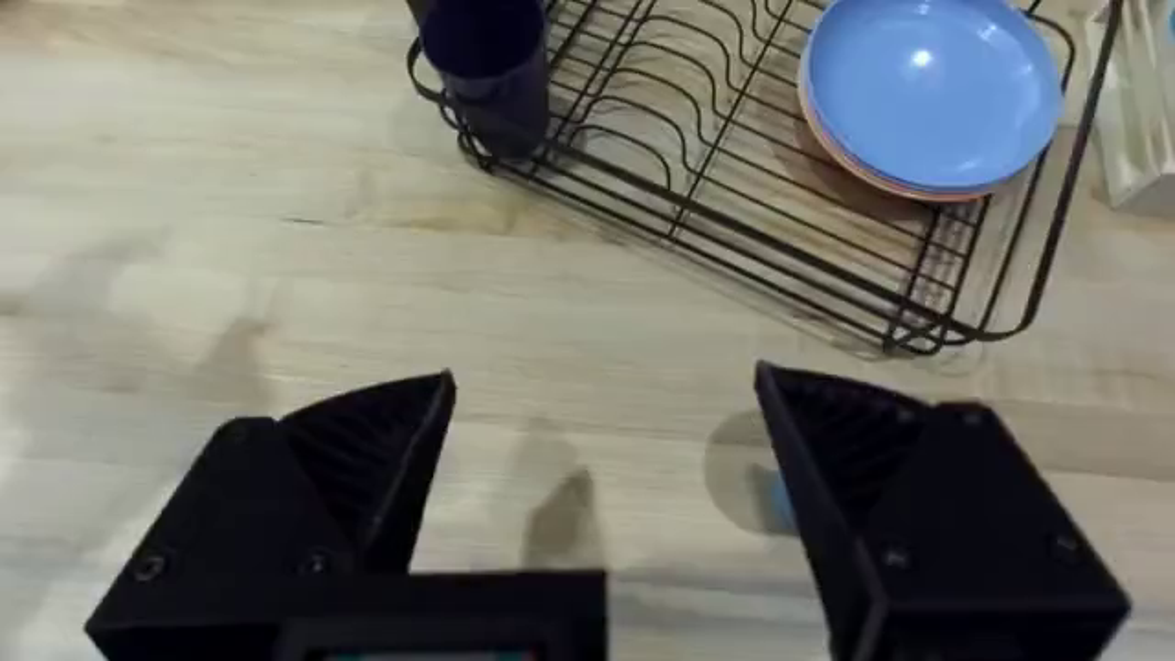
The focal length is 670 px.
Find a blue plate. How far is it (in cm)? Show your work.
Position in the image: (937, 100)
Edge pixels: (810, 95), (1062, 95)
Span in the image = 1062 − 810 = 252 px
Actual span ≈ 17.3 cm
Distance from the camera = focal length × actual span ÷ span in the image = 670 × 17.3 ÷ 252 = 46.0 cm
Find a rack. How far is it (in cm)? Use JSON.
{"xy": [683, 153], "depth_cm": 50.6}
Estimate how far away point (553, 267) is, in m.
0.477
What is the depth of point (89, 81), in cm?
52.9
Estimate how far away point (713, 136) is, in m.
0.514
